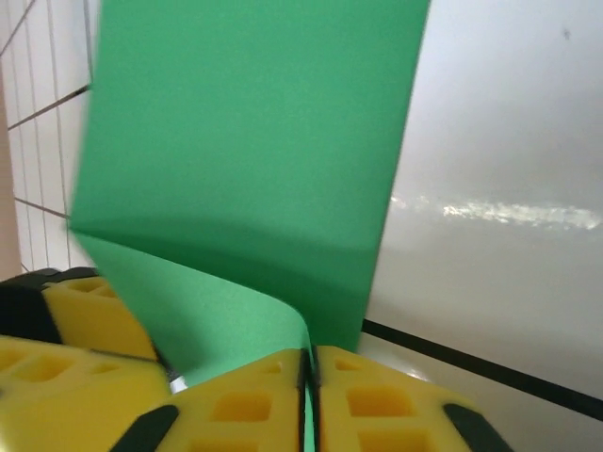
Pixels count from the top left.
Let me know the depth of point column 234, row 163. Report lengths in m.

0.131 m.

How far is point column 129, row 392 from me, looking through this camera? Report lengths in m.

0.094 m.

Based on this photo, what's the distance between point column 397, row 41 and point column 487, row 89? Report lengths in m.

0.025 m.

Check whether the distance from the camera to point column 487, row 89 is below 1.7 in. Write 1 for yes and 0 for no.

0

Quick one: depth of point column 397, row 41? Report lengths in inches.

3.5 in.

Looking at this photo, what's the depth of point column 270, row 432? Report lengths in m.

0.057 m.

